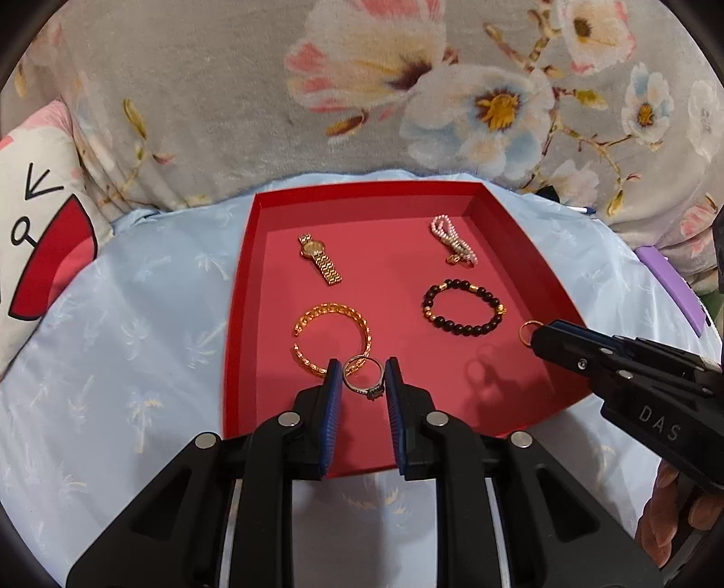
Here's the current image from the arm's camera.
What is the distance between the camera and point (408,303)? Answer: 0.224m
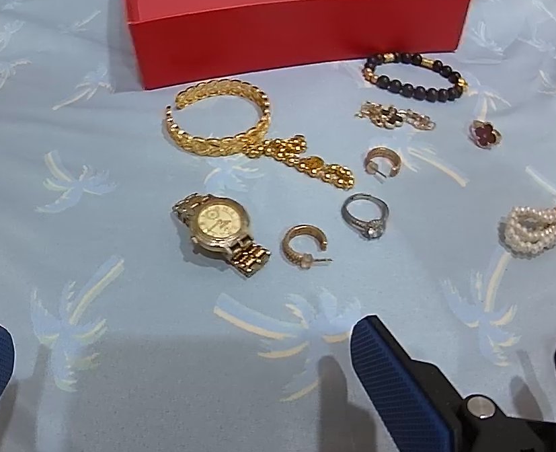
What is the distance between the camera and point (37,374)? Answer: 0.120m
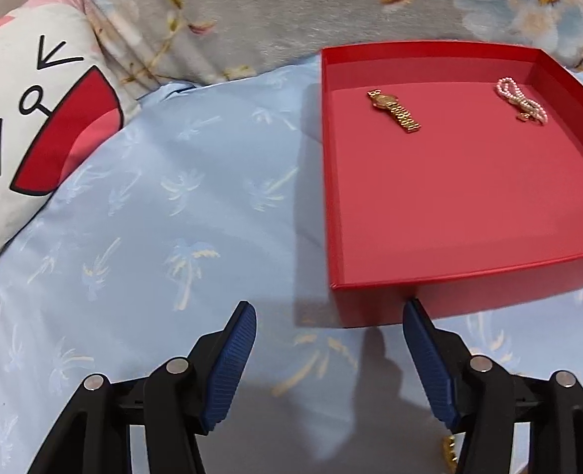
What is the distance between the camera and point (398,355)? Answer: 0.132m
